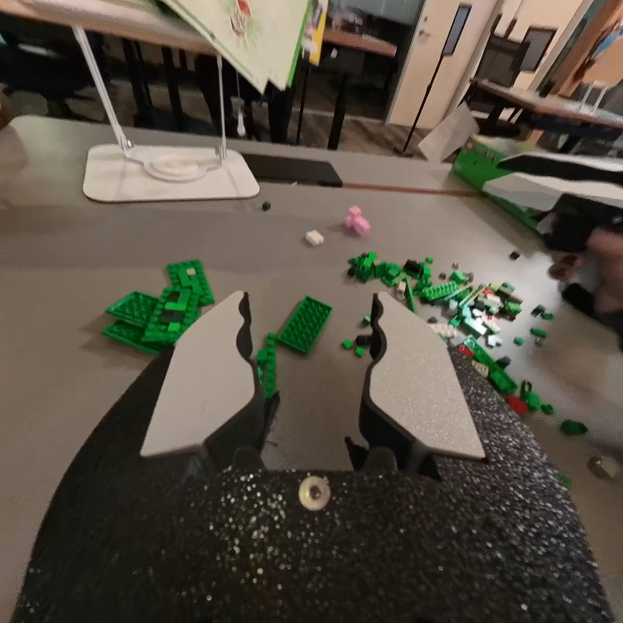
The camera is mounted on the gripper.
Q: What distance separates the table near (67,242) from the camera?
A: About 274 mm
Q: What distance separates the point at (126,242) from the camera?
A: About 291 mm
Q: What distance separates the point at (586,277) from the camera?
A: About 231 mm
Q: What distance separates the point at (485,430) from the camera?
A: About 65 mm
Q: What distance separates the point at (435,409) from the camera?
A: About 70 mm
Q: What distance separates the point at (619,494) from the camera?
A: About 210 mm
